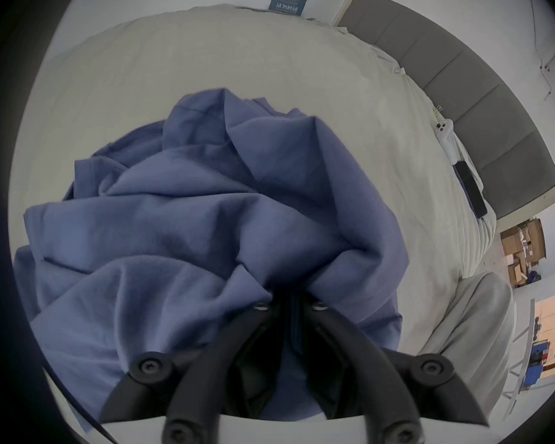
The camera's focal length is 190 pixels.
Please tell me the depth of point (167, 148) as seen from the camera.
Answer:
Approx. 135 mm
Please verify whether the lens is less than 280 mm from point (132, 159). (Y/N)
Answer:
Y
Work out how far point (192, 63) is from the camera's viewpoint.
Answer:
Approx. 180 mm
Between point (153, 204) and point (271, 95), what's closest to the camera?
Answer:
Point (153, 204)
Does point (300, 265) sit beyond the 50 mm mark from the camera? (Y/N)
Answer:
Y
